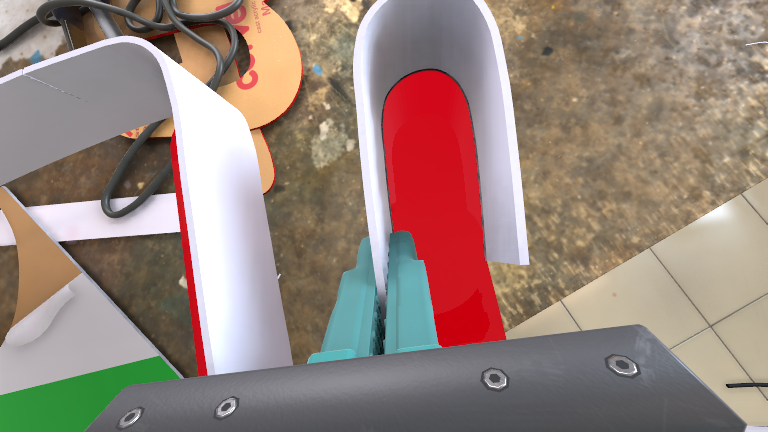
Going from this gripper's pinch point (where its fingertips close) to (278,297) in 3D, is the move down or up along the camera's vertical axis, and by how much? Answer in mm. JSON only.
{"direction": "down", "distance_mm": 28}

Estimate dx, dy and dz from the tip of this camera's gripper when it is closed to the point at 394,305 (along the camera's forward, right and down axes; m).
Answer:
(-0.054, 0.001, 0.011)

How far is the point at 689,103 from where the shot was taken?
0.763ft

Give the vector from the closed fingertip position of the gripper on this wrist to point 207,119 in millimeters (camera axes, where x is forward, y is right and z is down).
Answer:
(-5, -87, -64)

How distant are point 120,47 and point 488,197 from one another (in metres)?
0.18

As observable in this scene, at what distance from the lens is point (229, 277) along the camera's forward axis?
0.440 feet

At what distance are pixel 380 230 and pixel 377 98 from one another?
0.08m

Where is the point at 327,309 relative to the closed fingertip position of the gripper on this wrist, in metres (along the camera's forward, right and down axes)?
(0.096, -0.048, 0.058)

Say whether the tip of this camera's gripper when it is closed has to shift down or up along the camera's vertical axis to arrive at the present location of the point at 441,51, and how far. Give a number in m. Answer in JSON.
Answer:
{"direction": "up", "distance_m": 0.102}

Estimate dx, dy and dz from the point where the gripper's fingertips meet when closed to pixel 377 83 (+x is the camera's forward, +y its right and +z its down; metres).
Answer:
(0.003, -0.006, -0.084)

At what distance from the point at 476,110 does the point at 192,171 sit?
0.13m

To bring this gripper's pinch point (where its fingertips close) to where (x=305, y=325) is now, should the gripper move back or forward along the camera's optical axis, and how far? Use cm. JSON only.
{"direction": "forward", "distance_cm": 9.7}

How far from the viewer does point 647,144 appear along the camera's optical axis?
0.23 m

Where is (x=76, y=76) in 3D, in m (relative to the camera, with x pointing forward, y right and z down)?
(0.150, -0.150, -0.068)

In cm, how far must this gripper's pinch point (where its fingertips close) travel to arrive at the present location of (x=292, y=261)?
13.3

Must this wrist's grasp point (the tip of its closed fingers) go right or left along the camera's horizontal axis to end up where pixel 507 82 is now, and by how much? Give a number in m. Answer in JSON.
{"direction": "right", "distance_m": 0.042}

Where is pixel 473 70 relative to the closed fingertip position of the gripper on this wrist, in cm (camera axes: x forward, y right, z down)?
(-0.6, 4.0, -8.6)

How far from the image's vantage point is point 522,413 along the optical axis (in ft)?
0.15

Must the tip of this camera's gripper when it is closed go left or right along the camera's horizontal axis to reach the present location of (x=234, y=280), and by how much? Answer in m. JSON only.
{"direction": "left", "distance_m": 0.070}

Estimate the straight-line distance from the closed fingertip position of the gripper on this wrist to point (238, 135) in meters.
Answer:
0.11
